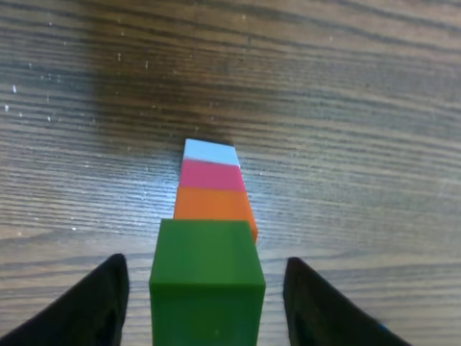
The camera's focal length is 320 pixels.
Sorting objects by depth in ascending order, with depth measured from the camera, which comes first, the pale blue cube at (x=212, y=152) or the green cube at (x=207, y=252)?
The green cube
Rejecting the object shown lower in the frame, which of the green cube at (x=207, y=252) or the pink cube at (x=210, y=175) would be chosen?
The pink cube
